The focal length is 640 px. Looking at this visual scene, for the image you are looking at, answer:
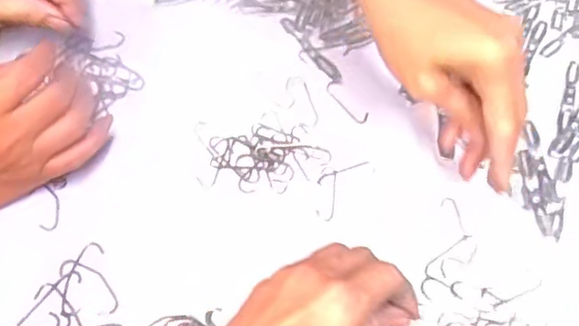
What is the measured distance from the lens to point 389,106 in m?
0.474

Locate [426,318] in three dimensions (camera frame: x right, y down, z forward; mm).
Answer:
(85, 97, 404)

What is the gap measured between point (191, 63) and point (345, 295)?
0.254 m

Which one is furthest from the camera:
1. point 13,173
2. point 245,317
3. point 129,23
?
point 129,23

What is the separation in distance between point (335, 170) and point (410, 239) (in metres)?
0.070

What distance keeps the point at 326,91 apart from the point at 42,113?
0.200 meters

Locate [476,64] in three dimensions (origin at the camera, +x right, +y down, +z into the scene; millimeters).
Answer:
(101, -53, 347)

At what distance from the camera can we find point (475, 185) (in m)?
0.446

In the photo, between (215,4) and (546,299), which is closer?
(546,299)

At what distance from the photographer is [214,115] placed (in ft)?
1.546

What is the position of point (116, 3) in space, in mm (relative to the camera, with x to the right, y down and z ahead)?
(-140, -129, 519)

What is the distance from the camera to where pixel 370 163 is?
453 millimetres

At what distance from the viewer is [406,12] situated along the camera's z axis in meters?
0.353

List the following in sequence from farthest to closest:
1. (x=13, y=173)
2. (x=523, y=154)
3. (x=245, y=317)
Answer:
1. (x=523, y=154)
2. (x=13, y=173)
3. (x=245, y=317)

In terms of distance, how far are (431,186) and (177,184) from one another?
0.578 feet

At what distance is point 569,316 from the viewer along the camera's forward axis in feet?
1.328

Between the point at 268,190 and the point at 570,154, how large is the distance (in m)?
0.214

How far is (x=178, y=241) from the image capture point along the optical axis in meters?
0.428

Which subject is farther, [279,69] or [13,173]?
[279,69]

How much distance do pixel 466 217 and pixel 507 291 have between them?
5.5cm

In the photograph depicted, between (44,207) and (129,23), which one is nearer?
(44,207)

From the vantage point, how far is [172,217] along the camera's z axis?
43.7 centimetres

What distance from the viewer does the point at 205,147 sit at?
458 millimetres
